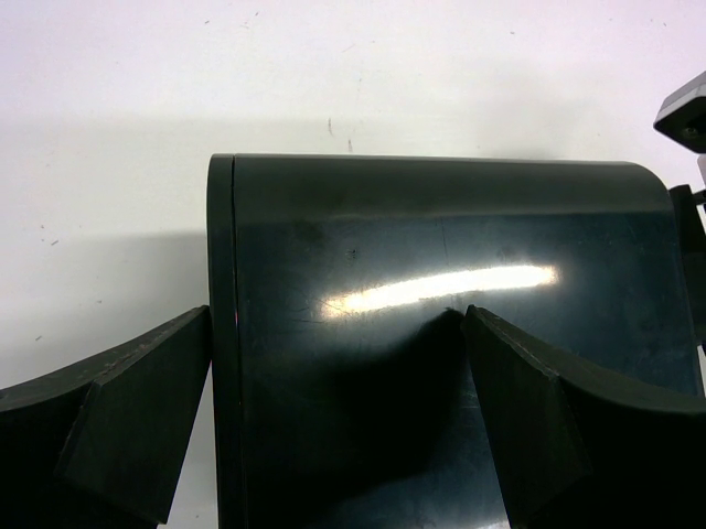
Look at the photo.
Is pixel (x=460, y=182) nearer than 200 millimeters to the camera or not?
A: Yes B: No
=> A: Yes
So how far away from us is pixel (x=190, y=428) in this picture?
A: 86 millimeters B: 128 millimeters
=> B: 128 millimeters
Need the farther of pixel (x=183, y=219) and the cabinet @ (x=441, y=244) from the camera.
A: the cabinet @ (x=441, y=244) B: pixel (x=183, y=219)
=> B: pixel (x=183, y=219)
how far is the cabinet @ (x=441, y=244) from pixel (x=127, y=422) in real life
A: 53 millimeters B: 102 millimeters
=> B: 102 millimeters
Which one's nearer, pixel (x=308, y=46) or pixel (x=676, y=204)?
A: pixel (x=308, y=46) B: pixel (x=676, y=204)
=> B: pixel (x=676, y=204)
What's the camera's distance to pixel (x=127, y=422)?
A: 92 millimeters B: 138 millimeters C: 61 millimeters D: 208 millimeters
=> A: 92 millimeters
